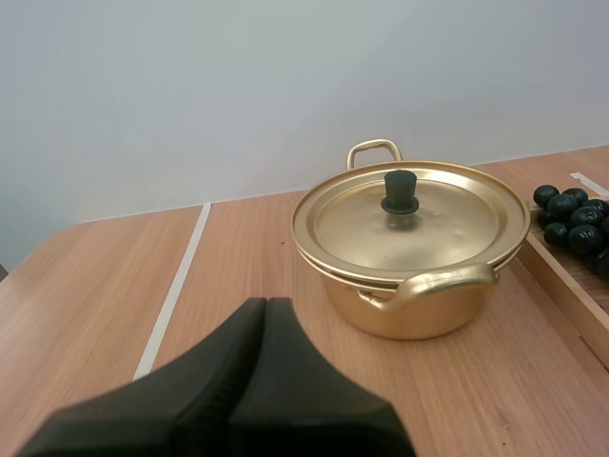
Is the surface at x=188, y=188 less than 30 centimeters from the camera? No.
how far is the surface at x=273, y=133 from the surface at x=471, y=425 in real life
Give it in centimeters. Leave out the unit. 36.4
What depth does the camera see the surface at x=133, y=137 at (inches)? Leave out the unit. 17.8
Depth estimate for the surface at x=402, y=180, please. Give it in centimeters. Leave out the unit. 26.4
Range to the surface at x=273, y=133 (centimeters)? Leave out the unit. 45.7
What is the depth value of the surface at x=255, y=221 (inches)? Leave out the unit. 17.6
